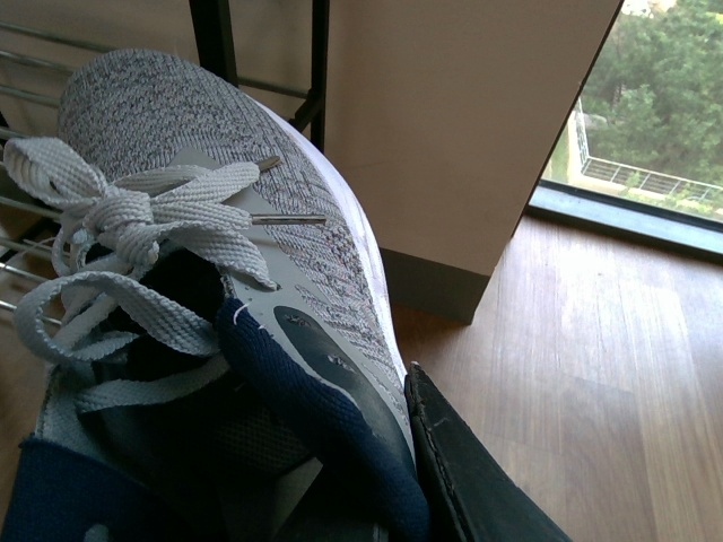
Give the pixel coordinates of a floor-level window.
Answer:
(655, 113)

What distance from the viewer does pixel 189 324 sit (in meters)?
0.083

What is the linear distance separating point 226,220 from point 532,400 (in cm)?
65.3

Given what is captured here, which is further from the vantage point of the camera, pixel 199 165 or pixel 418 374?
pixel 199 165

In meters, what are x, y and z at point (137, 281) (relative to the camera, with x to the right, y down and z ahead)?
(-0.041, 0.001, 0.082)

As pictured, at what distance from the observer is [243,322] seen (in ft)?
0.229

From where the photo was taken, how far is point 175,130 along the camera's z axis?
13.8cm

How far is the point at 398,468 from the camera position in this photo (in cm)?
6.3

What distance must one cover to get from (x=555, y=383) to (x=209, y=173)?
686 mm

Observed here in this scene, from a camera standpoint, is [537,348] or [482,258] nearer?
[482,258]

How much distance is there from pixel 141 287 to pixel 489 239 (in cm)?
51.3

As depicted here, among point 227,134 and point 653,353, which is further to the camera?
point 653,353

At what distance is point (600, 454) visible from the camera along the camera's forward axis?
2.001ft

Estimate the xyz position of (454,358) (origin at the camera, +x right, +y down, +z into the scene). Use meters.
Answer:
(0.142, 0.126, 0.686)

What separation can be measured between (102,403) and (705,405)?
2.817 feet

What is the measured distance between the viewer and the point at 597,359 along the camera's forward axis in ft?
2.363

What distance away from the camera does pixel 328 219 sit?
0.403ft

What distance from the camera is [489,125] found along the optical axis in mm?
435
